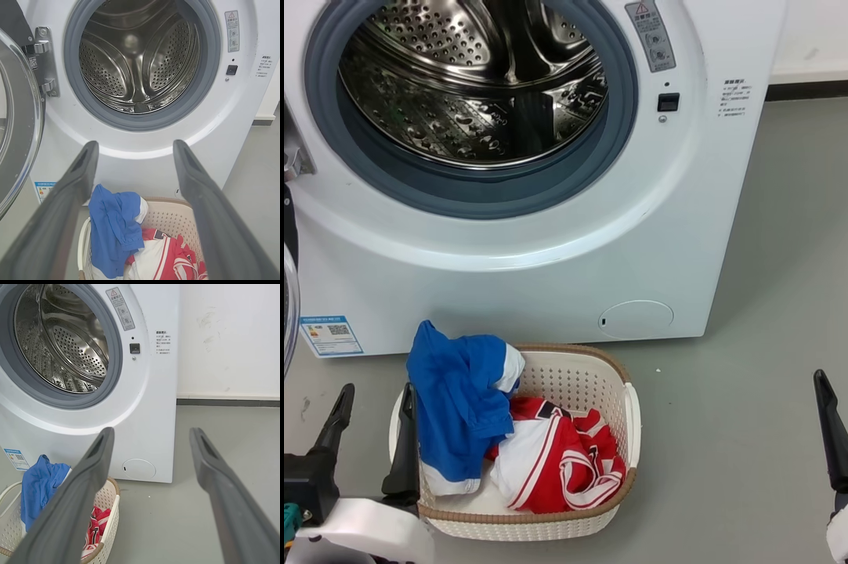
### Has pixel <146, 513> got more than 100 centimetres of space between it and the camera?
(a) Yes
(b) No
(b)

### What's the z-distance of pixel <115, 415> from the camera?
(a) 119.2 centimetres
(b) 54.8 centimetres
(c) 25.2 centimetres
(b)

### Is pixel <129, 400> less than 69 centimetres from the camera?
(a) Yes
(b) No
(a)

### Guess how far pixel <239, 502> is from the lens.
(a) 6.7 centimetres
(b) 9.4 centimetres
(a)

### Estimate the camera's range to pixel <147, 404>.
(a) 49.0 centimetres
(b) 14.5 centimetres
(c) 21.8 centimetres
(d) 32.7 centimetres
(a)

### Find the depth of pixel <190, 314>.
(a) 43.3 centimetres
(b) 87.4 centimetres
(b)

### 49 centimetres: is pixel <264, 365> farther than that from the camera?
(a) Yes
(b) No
(a)

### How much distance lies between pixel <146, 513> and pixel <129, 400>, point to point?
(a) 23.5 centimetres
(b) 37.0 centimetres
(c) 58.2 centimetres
(b)

